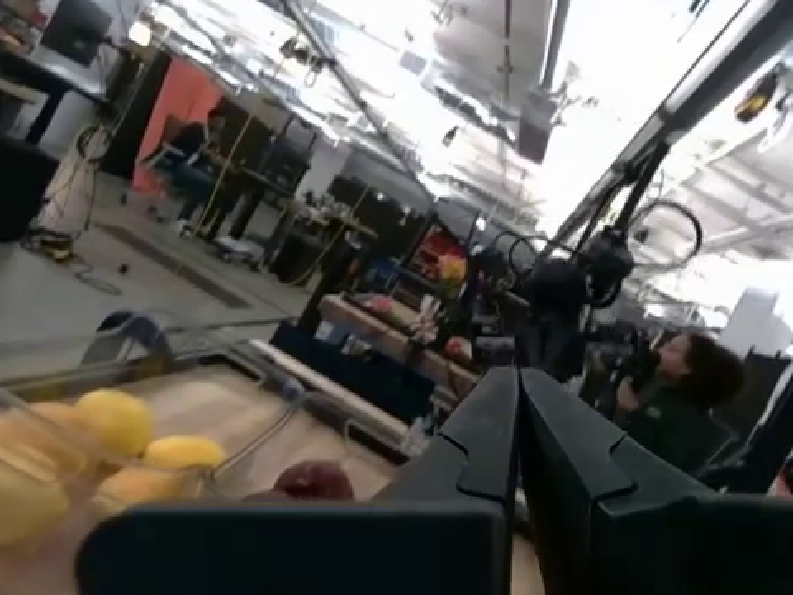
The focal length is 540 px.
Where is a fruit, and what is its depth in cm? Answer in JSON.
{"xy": [118, 415], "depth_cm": 42.4}
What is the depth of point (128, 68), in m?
3.842
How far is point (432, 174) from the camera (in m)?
5.570
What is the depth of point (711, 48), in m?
2.157
